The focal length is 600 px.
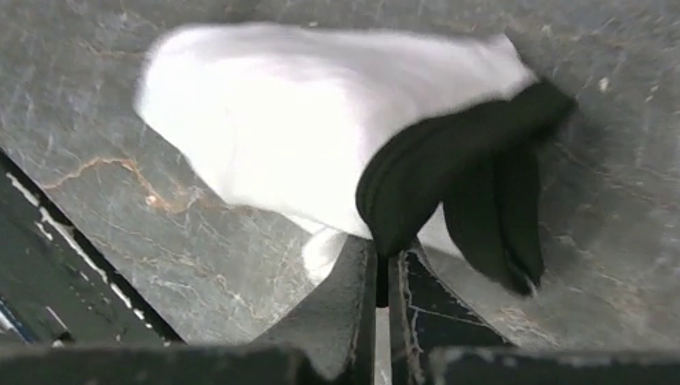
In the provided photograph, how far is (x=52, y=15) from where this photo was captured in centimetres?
36.0

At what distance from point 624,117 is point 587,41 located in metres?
0.037

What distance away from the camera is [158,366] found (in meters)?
0.035

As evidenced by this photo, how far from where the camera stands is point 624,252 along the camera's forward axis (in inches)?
9.43

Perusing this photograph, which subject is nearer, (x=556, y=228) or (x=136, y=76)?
(x=556, y=228)

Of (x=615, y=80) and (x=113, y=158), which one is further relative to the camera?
(x=113, y=158)

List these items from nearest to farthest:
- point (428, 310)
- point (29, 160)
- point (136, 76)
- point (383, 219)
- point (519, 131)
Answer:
point (428, 310) < point (383, 219) < point (519, 131) < point (136, 76) < point (29, 160)

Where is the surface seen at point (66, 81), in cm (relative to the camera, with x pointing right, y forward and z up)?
(-15.6, 35.4, 6.4)

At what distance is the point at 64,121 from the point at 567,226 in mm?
281

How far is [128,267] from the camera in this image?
0.332 meters

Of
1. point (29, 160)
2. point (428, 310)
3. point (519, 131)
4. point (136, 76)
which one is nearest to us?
point (428, 310)

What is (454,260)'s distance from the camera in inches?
10.44

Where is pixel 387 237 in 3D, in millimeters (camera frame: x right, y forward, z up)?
(11, 132, -10)

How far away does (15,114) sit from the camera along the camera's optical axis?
367 mm

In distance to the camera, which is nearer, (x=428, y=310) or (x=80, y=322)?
(x=428, y=310)

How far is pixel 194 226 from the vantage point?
0.317 meters

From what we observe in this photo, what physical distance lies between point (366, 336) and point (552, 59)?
0.208 meters

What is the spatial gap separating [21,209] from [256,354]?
0.372 metres

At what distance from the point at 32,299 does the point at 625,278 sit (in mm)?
315

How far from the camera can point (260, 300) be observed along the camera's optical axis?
0.301m

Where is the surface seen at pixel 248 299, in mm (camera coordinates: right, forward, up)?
(-45, 304, -53)

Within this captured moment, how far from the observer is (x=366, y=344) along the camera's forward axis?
78mm

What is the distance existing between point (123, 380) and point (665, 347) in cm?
25.1
